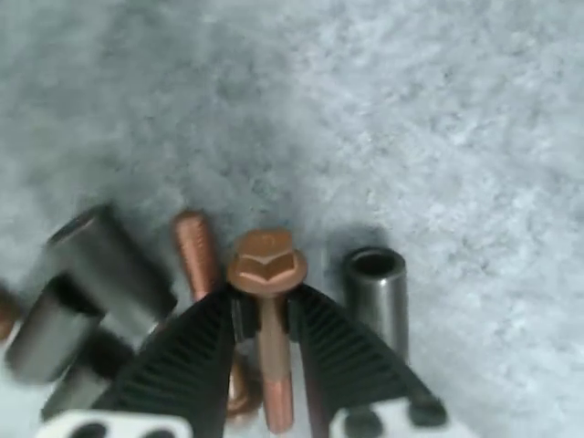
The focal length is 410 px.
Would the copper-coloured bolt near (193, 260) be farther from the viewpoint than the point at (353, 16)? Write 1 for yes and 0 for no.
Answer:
1
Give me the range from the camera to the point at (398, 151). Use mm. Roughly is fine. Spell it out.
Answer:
one hundred ten millimetres
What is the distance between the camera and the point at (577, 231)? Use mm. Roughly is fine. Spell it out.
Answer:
one hundred twenty-three millimetres
